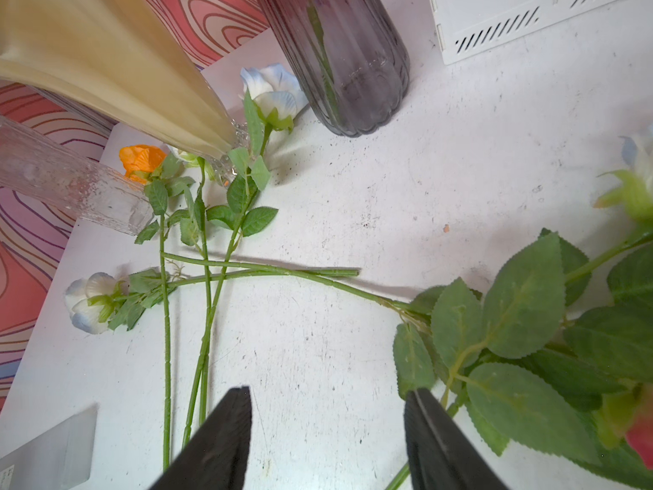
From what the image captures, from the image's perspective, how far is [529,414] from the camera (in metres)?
0.14

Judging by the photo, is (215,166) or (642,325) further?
(215,166)

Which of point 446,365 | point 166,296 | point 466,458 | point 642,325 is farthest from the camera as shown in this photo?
point 166,296

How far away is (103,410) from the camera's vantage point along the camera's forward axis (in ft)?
1.25

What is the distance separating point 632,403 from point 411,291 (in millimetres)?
124

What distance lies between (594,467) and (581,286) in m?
0.08

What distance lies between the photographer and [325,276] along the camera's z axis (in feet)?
0.87

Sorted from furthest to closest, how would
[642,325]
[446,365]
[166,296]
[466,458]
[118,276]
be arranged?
[118,276] → [166,296] → [446,365] → [642,325] → [466,458]

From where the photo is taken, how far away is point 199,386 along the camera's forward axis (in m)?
0.31

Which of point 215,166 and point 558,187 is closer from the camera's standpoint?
point 558,187

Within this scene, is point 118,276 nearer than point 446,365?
No

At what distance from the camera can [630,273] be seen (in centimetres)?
13.8

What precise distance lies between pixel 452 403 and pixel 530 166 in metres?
0.16

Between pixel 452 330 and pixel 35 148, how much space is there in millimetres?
509

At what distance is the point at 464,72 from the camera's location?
25.7cm

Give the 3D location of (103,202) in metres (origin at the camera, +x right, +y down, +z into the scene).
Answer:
(-0.331, -0.059, 0.433)

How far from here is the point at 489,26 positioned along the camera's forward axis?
0.23 metres

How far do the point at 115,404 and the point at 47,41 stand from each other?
0.37 m

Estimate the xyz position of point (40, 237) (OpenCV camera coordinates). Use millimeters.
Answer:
(-639, -17, 654)

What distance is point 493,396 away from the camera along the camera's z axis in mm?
150

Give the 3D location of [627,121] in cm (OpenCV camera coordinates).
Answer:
(19.7, -7.6, 18.2)

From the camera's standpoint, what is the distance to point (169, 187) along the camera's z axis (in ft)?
1.47

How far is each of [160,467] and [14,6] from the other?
1.223 ft
